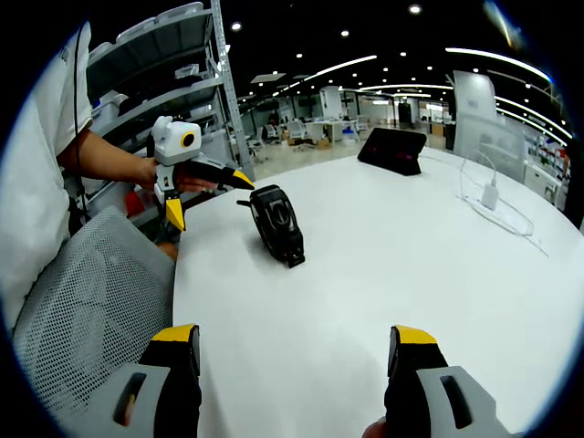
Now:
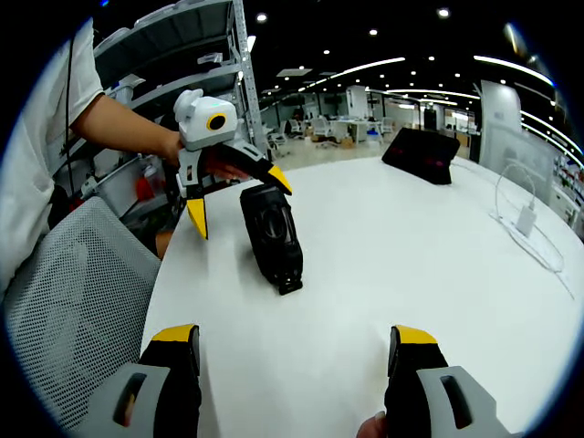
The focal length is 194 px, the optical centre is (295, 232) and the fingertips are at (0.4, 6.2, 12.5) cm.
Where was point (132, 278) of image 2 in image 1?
[150, 279]
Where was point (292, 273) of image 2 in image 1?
[296, 250]
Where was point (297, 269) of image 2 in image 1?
[300, 247]
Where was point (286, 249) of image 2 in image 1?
[289, 233]
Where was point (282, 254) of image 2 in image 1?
[286, 237]
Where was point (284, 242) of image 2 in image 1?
[288, 227]
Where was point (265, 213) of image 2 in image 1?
[274, 206]
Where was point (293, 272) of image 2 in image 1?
[297, 250]
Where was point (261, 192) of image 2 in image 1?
[269, 191]
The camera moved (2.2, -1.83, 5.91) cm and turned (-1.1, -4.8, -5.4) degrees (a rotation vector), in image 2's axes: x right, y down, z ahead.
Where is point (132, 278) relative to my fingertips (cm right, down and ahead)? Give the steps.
In image 1: (150, 279)
Lens distortion: too large to triangulate
Depth by eye: about 19.5 cm
Right of the camera: about -22.8 cm
Down from the camera: about 6.6 cm
From the fingertips = (right, down, depth) - fingertips = (-22.8, 6.6, 19.5) - (0.4, 6.2, 12.5) = (-23.2, 0.4, 7.0) cm
If I closed now, would that point be between the fingertips? no
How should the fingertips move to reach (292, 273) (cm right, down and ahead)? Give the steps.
In image 1: (296, 250)
Lens distortion: small
Corrected for the turn = (296, 250) rotated by (1.1, 4.8, 5.4) degrees = (311, 247)
Shift in y = 247 - 273 = -26 px
Pixels from centre = 247 - 232 = 15 px
Depth = (focal length * move down - pixels from centre * move ahead) / shift = (194 * (-1.83) - 15 * 5.91) / (-26) = (-355.02 - 88.65) / (-26) = -443.67 / (-26) = 17.1 cm
Right of the camera = (x - centre x) * depth / focal length = (292 - 295) * 17.1 / 194 = -0.3 cm
Down from the camera = (y - centre y) * depth / focal length = (273 - 232) * 17.1 / 194 = 3.6 cm
From the fingertips = (right, down, depth) - fingertips = (-0.3, 3.6, 17.1) - (0.4, 6.2, 12.5) = (-0.7, -2.6, 4.6) cm
If I closed now, would that point be between the fingertips? no
